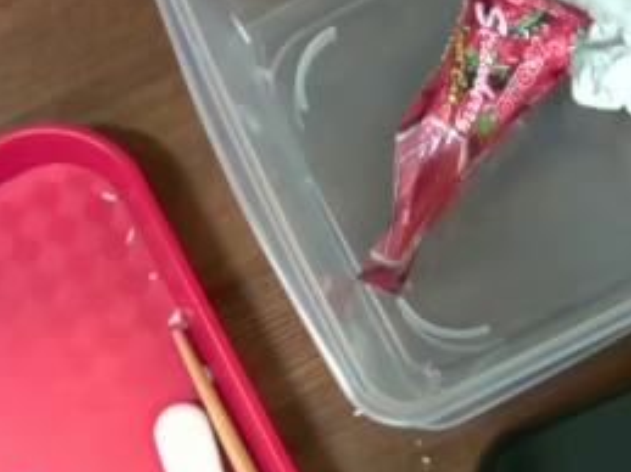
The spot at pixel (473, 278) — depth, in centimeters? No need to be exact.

About 32 cm

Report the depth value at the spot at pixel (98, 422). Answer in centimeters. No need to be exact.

About 33 cm

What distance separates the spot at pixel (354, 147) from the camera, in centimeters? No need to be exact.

About 33 cm

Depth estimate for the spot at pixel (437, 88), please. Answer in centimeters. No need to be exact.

About 31 cm

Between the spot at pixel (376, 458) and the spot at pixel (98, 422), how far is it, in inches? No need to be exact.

About 4 in

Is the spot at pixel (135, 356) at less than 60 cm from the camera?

Yep

